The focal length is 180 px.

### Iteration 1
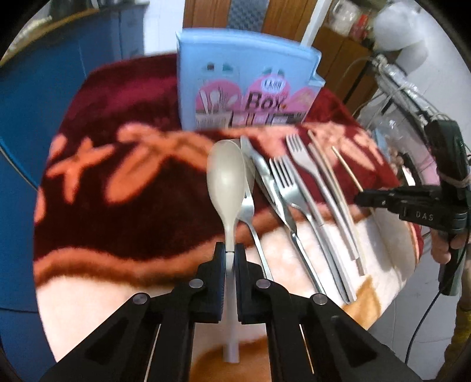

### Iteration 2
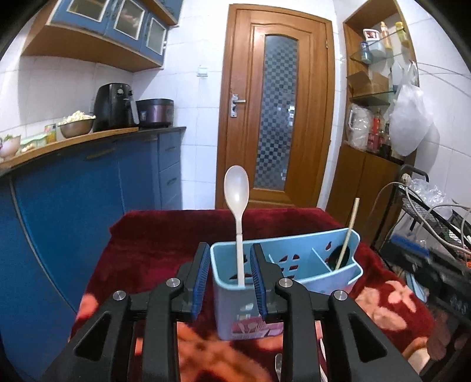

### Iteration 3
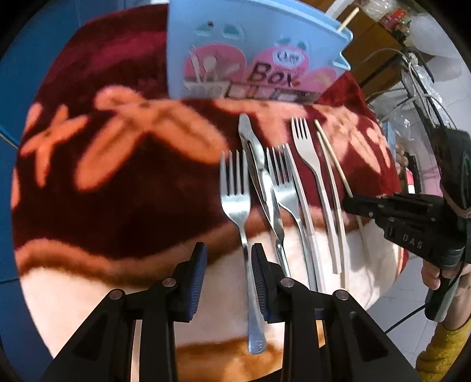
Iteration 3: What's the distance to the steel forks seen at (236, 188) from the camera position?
14.4 cm
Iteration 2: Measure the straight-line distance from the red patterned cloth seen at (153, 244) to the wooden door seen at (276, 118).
124.1 cm
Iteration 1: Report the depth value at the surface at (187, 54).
11.9 cm
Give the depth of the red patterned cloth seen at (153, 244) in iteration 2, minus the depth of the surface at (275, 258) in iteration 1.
17.8 cm
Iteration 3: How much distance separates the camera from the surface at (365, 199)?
15.4 cm
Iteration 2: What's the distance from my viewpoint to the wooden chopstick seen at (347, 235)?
20.9 cm
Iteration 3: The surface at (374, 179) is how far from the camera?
20.3 cm
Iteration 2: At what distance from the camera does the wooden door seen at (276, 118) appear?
122.3 cm
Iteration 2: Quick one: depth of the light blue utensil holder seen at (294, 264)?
21.5 cm
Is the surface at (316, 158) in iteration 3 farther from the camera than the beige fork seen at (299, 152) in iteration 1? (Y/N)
N
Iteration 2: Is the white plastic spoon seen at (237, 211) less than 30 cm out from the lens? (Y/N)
Y
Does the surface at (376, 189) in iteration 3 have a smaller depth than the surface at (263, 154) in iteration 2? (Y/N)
Y
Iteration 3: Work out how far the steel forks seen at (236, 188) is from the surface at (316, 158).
9.5 cm
